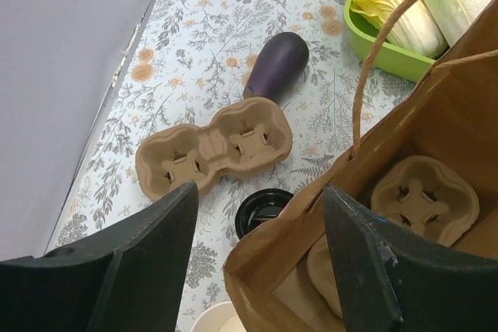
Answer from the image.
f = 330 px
fingertips to the black lid under 0.1m? (Y/N) N.
